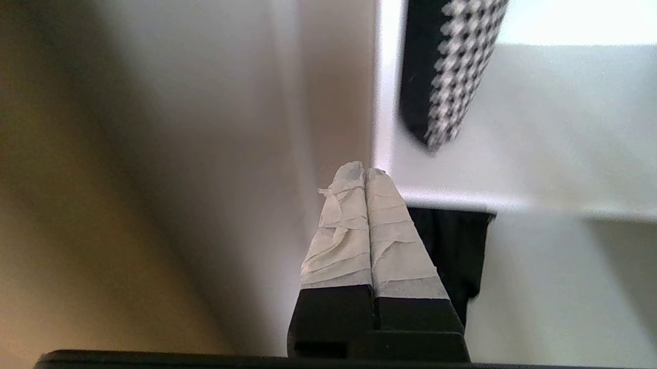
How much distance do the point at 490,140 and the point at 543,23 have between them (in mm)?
380

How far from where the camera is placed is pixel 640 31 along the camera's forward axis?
0.609m

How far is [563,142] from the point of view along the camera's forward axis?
0.419 metres

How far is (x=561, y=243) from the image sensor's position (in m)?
0.838

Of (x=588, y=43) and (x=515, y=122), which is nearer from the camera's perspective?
(x=515, y=122)

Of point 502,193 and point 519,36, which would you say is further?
point 519,36

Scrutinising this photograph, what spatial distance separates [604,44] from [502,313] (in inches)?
22.68

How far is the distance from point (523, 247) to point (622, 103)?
1.522ft

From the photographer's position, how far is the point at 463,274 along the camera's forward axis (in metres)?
0.715

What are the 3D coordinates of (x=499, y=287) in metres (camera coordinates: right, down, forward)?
(0.390, 0.226, 0.761)

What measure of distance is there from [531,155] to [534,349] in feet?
1.550

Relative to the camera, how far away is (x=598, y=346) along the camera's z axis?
2.163 ft

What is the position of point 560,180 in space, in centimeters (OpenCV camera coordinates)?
(26.5, -1.1, 37.9)

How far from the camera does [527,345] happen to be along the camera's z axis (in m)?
0.670

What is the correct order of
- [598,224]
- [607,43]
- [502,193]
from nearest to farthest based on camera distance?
[502,193], [607,43], [598,224]

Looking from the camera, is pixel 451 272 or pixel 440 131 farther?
pixel 451 272

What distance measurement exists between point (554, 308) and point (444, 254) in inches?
10.52

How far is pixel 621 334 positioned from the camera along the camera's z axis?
2.205 ft

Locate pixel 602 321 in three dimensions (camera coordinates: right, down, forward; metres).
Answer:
(0.571, 0.277, 0.692)

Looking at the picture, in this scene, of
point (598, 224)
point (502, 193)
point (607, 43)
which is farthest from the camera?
point (598, 224)

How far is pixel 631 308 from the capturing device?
70.9 cm

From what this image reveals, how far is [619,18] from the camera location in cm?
60.1

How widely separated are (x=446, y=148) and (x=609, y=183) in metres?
0.179
